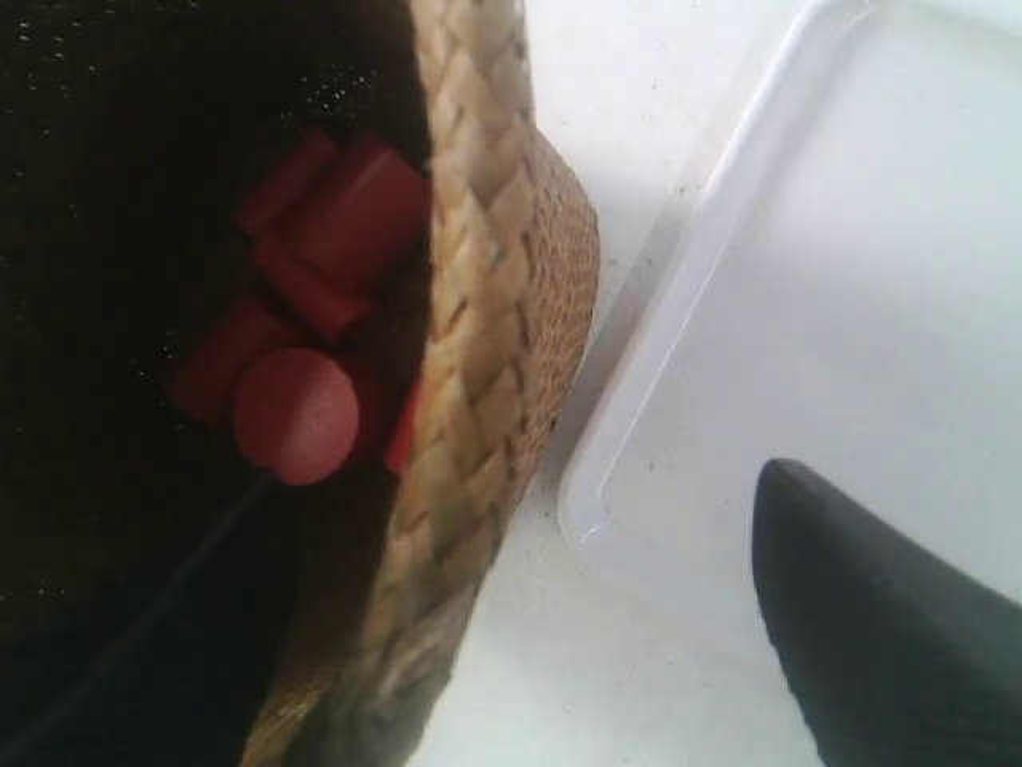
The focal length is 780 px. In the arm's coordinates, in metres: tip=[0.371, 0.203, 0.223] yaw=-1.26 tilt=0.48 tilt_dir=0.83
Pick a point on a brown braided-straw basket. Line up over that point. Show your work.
Brown braided-straw basket: pixel (516, 248)
Where the gripper would land: (505, 561)
Offset right in the picture ≈ 0.007 m
Offset up in the picture ≈ 0.043 m
Picture right, in the arm's axes = (cos(yaw), sin(yaw)) = (cos(-1.26), sin(-1.26)) = (0.306, -0.952)
Picture up, in the arm's axes = (-sin(yaw), cos(yaw)) = (0.952, 0.306)
Move = offset right × picture right + offset up × picture up = 0.007 × (0.306, -0.952) + 0.043 × (0.952, 0.306) = (0.043, 0.006) m
Goal = tip + move = (0.371, 0.203) + (0.043, 0.006) = (0.414, 0.209) m
Length of the move = √(0.043² + 0.006²) = 0.043 m
Lined up before moving (within 0.02 m)? 0.043 ≥ 0.02, so no
